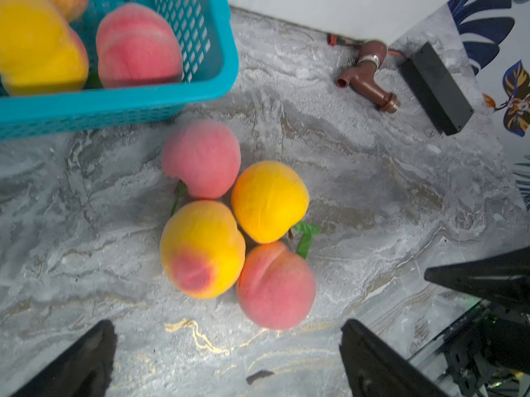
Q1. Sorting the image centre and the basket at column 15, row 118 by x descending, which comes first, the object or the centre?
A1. the centre

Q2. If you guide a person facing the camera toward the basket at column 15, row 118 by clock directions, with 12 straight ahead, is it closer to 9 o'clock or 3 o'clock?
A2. 3 o'clock

